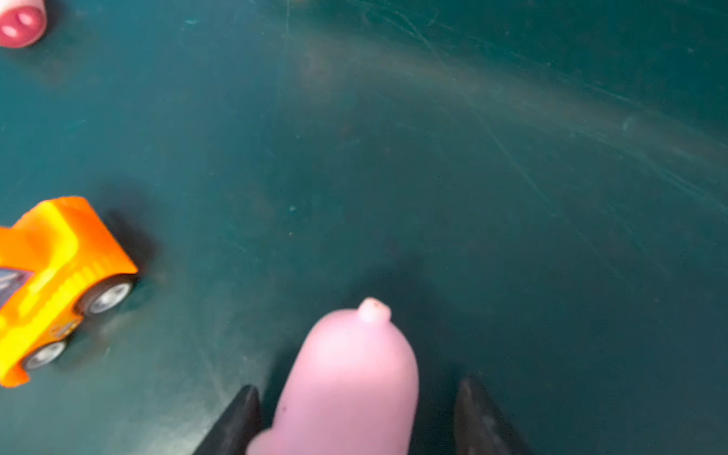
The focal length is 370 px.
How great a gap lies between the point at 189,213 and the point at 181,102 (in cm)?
3.9

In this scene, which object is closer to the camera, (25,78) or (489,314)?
(489,314)

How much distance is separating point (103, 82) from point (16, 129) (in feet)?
0.115

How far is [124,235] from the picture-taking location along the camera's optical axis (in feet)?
0.383

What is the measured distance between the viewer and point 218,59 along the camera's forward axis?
12.7 centimetres

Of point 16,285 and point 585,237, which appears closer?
point 16,285

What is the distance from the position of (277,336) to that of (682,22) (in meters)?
0.161

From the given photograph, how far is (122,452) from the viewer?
10.6 cm

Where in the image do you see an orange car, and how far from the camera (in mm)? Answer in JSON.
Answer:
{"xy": [28, 288], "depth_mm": 90}

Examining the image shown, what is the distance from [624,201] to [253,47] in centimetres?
13.0

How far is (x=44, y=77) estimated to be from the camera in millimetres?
130

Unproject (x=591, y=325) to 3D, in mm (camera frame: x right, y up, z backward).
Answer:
(62, -25, -106)

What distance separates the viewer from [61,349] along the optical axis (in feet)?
0.355

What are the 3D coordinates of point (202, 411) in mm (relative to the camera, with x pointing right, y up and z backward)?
(-46, -48, -107)

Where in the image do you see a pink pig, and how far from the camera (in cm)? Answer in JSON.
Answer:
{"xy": [345, 424], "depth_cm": 8.0}

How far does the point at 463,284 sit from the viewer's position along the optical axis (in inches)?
4.31

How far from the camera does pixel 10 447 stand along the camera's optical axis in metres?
0.108

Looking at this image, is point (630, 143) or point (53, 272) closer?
point (53, 272)

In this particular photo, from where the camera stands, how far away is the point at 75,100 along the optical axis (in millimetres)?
127
